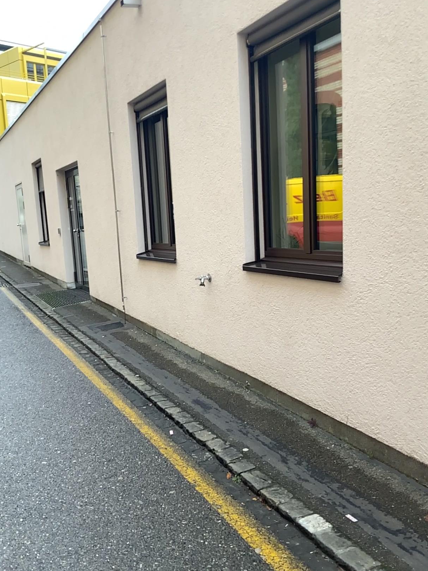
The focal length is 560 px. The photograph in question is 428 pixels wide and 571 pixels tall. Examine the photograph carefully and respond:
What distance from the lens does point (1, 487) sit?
10.2 feet

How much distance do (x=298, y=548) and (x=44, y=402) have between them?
2621 millimetres

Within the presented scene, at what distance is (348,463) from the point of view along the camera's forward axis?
3249 mm

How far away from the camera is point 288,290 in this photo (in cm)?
397

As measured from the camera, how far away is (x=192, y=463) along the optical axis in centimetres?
343

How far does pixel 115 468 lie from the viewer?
3.36 metres

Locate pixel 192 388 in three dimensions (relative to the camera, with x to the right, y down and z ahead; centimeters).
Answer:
(-18, 86, 465)

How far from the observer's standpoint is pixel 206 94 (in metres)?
4.67

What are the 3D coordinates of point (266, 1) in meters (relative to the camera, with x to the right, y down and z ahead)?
(0.36, -1.91, 3.86)

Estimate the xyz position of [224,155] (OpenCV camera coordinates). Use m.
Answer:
(0.08, -1.05, 4.56)

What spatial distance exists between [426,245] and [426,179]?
320 millimetres

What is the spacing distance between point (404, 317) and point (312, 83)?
1704 mm

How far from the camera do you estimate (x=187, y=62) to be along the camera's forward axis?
4.85m

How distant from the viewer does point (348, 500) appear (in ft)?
9.44

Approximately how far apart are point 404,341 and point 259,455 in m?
1.15

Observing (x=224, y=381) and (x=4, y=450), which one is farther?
(x=224, y=381)

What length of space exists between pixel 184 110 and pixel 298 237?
1.73 meters

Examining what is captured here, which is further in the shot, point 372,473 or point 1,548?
point 372,473

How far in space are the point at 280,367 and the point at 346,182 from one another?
151cm

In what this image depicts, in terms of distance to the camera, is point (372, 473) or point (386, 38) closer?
point (386, 38)

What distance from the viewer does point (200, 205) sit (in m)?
5.00

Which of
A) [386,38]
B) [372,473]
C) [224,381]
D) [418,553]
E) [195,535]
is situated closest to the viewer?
[418,553]

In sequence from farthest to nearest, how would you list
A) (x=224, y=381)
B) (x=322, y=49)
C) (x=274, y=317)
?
(x=224, y=381) → (x=274, y=317) → (x=322, y=49)
